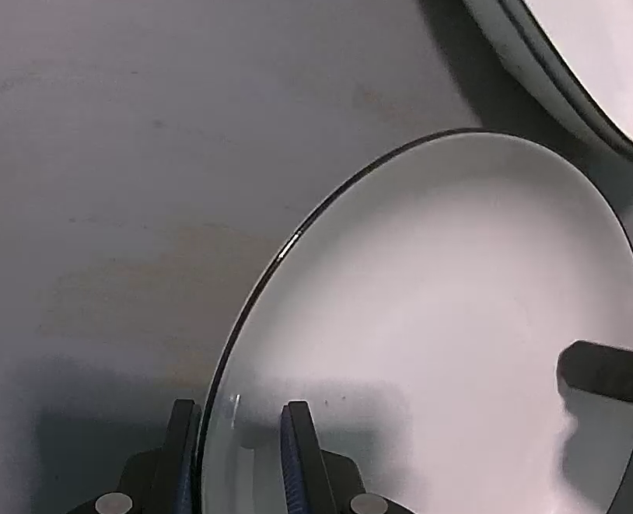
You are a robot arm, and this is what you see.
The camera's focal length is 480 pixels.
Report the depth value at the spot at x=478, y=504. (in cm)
12.7
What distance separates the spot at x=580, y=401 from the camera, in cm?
13.5
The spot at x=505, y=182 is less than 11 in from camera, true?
Yes
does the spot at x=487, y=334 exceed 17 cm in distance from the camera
No
